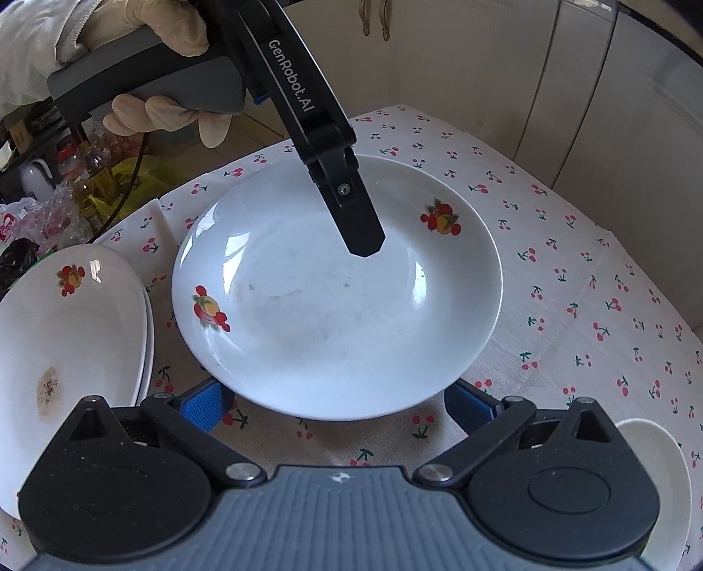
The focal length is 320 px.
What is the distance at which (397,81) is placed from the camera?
576mm

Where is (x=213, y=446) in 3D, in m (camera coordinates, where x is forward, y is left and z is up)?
(0.065, 0.029, -0.033)

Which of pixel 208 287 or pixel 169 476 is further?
pixel 208 287

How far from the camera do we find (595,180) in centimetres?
37.1

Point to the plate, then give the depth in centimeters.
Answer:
(333, 302), 18.8 centimeters

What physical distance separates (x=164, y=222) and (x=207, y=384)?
177 millimetres

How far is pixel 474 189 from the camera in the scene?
24.7 cm

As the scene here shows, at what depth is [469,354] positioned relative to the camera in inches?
5.31

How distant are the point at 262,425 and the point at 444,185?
179 millimetres

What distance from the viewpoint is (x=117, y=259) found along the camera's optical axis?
16.2 centimetres

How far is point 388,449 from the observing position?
142 millimetres

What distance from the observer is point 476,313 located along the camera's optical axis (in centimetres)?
15.4

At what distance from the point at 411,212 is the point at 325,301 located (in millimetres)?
85

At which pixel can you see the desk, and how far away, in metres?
(571, 263), 0.203 metres

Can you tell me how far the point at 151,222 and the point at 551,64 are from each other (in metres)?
0.56

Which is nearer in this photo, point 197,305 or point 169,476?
point 169,476

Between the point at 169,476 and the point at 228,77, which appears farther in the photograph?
the point at 228,77

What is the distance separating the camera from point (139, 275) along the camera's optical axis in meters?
0.20

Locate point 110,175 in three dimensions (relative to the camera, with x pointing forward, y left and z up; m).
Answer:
(0.936, 0.859, 0.473)
